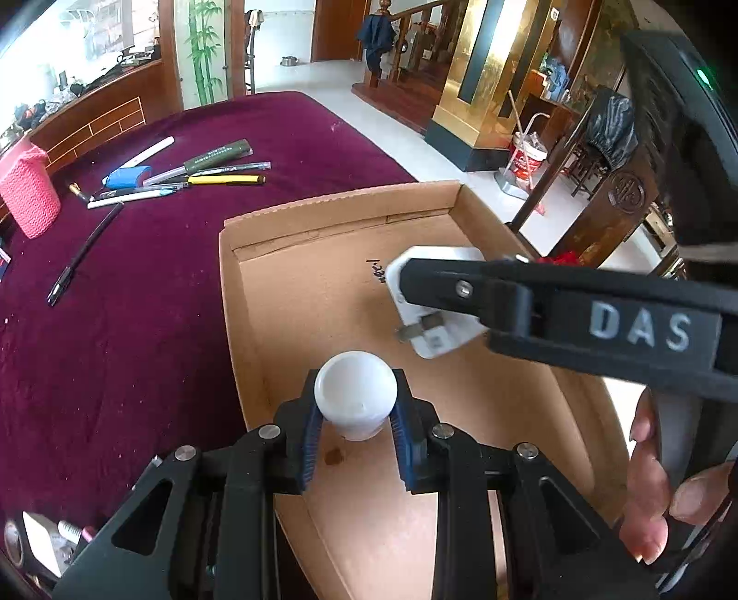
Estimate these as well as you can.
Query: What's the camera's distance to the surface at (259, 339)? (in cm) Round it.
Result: 17 centimetres
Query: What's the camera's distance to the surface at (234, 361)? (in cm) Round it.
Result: 13 centimetres
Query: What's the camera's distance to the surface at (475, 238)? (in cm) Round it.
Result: 23 centimetres
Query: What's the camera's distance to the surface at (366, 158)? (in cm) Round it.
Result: 30 centimetres
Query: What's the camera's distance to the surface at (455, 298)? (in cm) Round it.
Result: 8 centimetres
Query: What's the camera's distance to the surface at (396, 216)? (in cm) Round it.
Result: 23 centimetres
